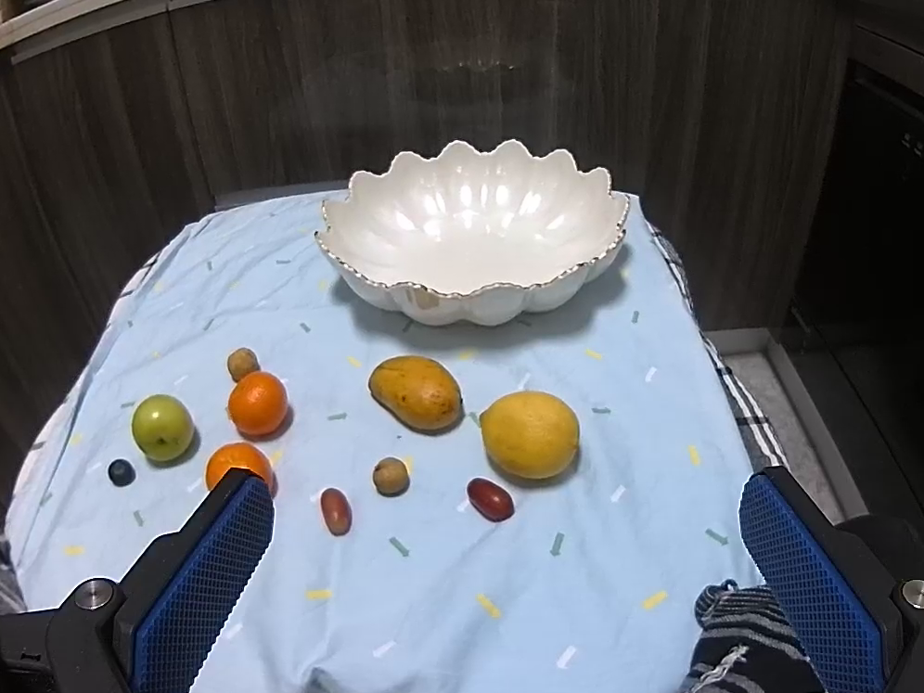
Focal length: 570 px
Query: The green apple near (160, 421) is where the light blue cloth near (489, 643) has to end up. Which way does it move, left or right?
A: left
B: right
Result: A
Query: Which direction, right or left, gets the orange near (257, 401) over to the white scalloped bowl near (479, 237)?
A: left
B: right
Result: B
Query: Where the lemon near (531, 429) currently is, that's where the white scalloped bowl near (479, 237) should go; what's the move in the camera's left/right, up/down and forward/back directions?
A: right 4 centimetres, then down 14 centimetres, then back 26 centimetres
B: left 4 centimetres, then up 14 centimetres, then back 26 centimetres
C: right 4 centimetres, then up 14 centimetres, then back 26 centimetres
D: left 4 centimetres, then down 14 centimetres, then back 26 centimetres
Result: A
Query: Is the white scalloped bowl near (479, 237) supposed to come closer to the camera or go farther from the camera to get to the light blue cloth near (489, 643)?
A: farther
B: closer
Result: B
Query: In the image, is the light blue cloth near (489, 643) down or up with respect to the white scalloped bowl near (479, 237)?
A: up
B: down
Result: B
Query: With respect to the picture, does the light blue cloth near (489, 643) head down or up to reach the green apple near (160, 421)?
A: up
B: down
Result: A
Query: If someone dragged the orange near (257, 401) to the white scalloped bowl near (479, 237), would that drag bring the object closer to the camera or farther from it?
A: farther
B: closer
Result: A
